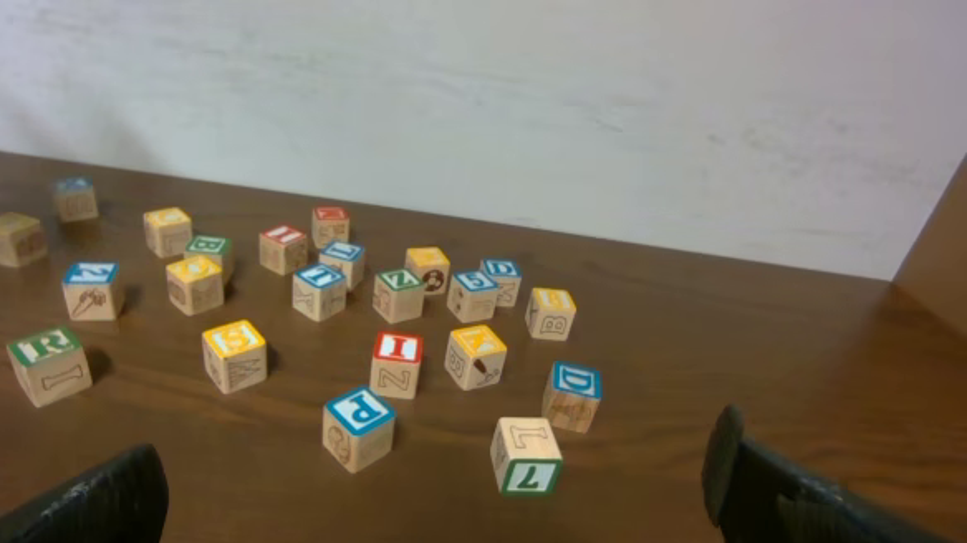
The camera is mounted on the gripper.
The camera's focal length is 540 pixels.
how far till the fingertips are even with the block near (358,414)
a) 1.4 inches b) 6.6 inches c) 3.0 inches
Answer: b) 6.6 inches
Forward distance along the gripper's pointing direction, fingertips to the wooden cube near (524,452)?
a) 20.7 inches b) 6.1 inches c) 38.2 inches d) 11.2 inches
Answer: b) 6.1 inches
Tell me the sideways offset of the block near (358,414) relative to the end effector.
a) left: 1.6 inches b) right: 1.6 inches
Answer: a) left: 1.6 inches
